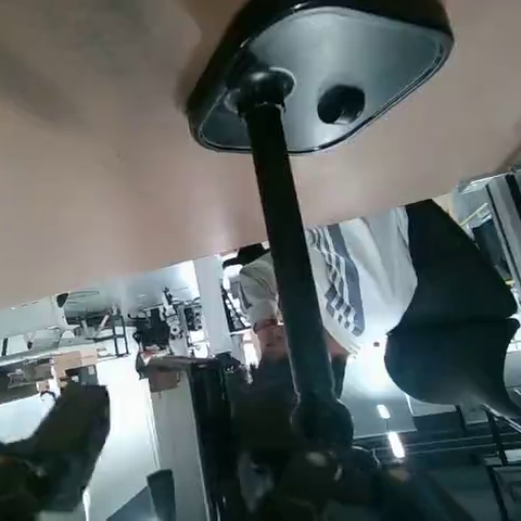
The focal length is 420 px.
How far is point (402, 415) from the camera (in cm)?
598.1
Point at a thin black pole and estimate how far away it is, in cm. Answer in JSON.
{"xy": [310, 368], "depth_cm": 19.3}
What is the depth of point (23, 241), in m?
0.428
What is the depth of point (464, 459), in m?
5.621
